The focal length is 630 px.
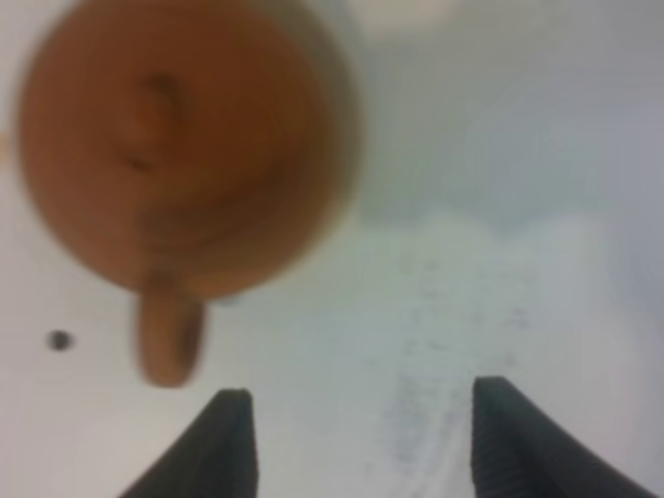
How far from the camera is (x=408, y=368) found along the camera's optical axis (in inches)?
10.20

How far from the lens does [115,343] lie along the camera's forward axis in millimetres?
249

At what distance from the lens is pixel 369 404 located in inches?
10.24

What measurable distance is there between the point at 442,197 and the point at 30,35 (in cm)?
15.5

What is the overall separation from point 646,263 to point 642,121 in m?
0.058

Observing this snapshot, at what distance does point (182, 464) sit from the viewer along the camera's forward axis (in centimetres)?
8.9

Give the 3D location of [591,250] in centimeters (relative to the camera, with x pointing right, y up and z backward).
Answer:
(10.3, 0.0, -25.5)

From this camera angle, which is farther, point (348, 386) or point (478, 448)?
point (348, 386)

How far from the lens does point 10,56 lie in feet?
0.713

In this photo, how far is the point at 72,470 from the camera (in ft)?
0.839

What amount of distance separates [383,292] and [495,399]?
14.8 cm

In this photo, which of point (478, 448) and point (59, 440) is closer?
point (478, 448)

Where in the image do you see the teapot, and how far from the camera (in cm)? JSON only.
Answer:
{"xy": [183, 144], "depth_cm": 20.1}

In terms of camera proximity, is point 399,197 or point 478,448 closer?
point 478,448

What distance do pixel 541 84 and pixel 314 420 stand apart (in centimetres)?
15.7

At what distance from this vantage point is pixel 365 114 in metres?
0.233

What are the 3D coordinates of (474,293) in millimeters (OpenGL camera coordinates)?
(57, -17, -255)

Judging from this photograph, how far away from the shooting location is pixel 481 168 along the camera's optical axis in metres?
0.240
